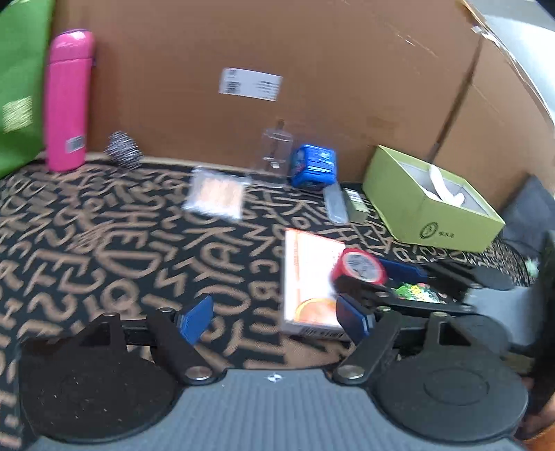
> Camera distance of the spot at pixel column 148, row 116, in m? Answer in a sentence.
The distance between the lens and the spot at pixel column 148, row 116 is 0.319 m.
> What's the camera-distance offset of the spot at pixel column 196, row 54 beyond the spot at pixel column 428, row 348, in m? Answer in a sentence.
Measured from the camera, the spot at pixel column 196, row 54 sits behind the spot at pixel column 428, row 348 by 0.213 m.
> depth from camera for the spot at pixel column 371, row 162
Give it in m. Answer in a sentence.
The range from the camera to the spot at pixel column 371, row 162 is 0.434 m.
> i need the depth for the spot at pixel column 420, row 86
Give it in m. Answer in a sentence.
Measured from the camera, the spot at pixel column 420, row 86 is 0.349 m away.
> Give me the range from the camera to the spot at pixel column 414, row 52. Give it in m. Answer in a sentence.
The spot at pixel column 414, row 52 appears at a camera distance of 0.303 m.
